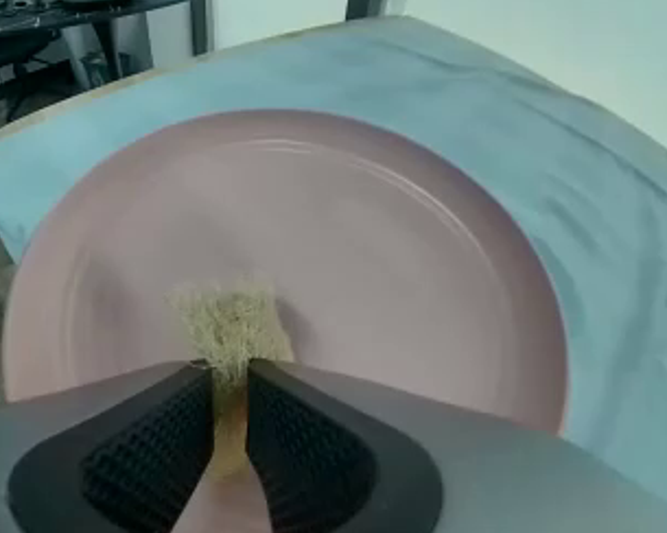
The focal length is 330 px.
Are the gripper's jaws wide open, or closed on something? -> They are closed on a tan, fibrous object.
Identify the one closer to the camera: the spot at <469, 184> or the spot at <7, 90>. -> the spot at <469, 184>
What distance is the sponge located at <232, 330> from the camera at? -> 11.3 cm
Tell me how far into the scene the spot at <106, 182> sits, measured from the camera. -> 14.9 cm
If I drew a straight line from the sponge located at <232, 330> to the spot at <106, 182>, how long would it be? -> 11.8 cm
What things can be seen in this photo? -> Gripper jaws, a fibrous scrubber, a pink plate, a blue-green cloth, and a dark desk
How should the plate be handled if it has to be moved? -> Hold it by the rim and keep it level so nothing on it slides off.
